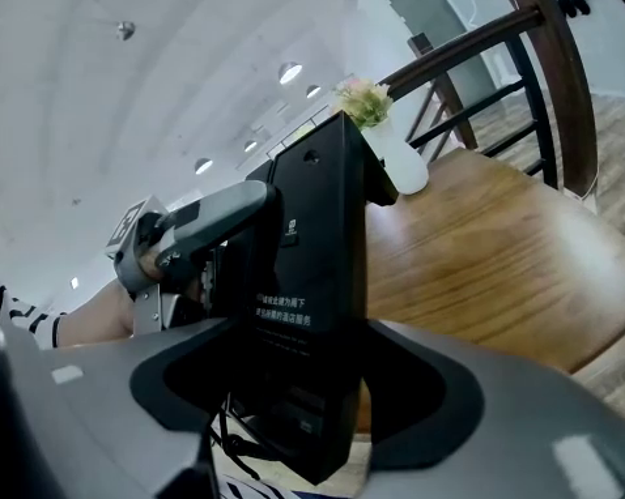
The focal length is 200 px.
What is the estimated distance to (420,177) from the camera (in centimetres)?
53.1

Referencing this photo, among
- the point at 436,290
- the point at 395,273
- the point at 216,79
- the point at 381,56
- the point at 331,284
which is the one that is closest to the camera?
the point at 331,284

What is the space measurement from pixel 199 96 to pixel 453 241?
5149mm

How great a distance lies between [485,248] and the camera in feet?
0.970

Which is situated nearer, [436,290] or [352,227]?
[352,227]

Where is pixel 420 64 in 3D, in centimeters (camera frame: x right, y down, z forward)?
(40.6, -66.1, 49.1)

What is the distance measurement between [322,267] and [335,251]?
0.011 m

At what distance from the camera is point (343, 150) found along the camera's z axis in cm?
11.2

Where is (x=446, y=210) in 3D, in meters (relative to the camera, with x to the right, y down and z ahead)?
(0.331, -0.088, 0.431)

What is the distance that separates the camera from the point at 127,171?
3.761m

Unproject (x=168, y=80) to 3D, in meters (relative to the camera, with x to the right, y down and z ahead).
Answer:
(-2.843, -3.244, 2.492)

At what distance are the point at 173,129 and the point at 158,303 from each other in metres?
5.546

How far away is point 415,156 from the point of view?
505 millimetres

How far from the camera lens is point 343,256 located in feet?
0.333

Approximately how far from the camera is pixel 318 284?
4.07 inches

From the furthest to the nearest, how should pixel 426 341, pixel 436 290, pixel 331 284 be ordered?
pixel 436 290
pixel 331 284
pixel 426 341

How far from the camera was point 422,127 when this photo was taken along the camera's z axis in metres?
1.748

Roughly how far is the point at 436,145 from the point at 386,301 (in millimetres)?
2290

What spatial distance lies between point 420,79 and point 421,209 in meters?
0.529

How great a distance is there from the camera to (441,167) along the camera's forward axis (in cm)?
57.0

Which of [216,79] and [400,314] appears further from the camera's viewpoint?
[216,79]

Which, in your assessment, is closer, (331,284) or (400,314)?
(331,284)

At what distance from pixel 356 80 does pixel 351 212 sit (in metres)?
0.512
